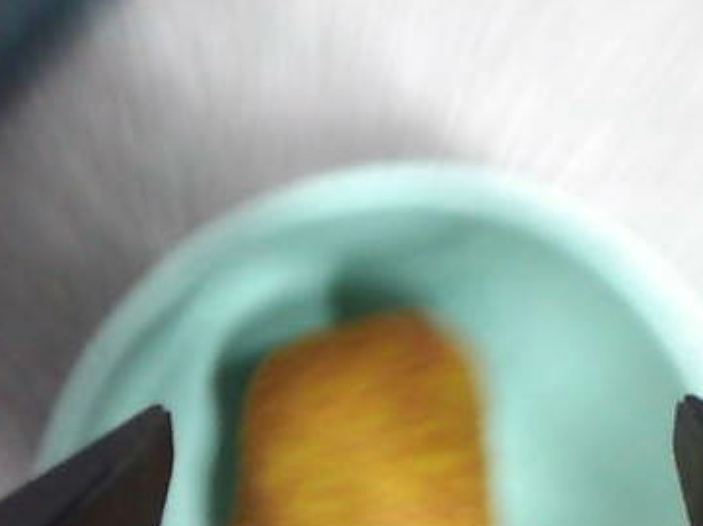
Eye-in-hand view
Q: how far are the fingertips from the brown oval fruit?
A. 21 mm
B. 61 mm
C. 36 mm
=> C. 36 mm
